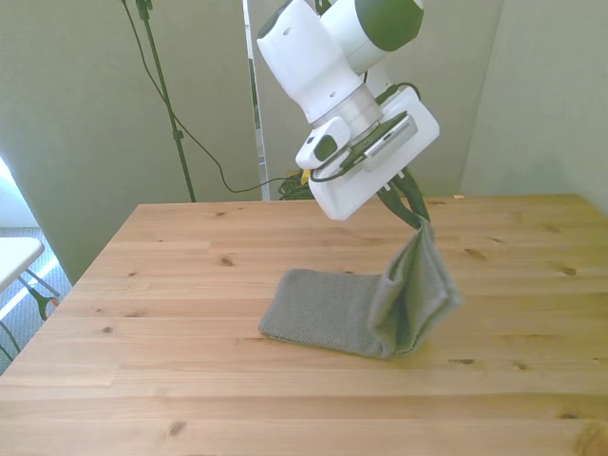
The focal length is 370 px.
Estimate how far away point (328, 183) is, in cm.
48.8
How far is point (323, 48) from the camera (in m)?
0.437
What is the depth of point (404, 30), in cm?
45.5
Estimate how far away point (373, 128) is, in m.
0.483
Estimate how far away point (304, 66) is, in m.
0.438
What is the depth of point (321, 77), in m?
0.444
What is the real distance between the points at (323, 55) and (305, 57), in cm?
2.2
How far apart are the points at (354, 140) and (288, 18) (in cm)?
16.0
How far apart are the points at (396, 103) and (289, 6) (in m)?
0.179
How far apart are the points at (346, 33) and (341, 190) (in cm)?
19.8
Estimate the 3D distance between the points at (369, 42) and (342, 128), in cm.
11.7
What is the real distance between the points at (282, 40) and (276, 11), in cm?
3.5
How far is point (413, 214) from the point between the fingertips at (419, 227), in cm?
3.0
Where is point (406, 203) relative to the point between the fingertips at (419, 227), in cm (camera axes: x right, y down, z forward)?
-2.6, -3.4, -2.3
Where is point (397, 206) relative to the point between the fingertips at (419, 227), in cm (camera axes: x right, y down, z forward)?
-3.9, -2.9, -2.6
